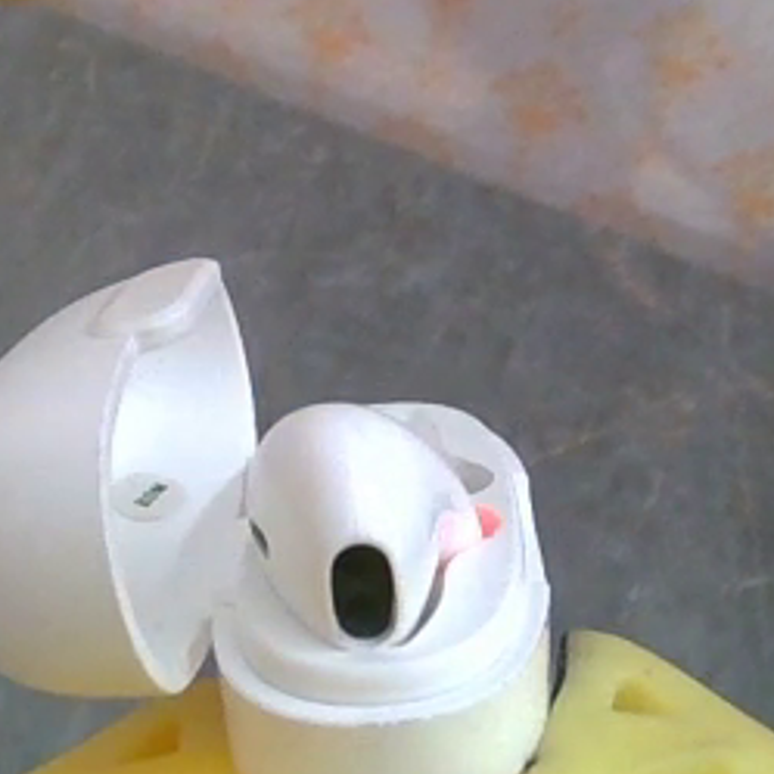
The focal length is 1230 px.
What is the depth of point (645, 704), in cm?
8.1
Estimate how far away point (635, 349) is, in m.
0.620
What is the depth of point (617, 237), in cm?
70.5
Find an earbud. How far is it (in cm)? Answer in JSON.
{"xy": [359, 505], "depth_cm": 6.8}
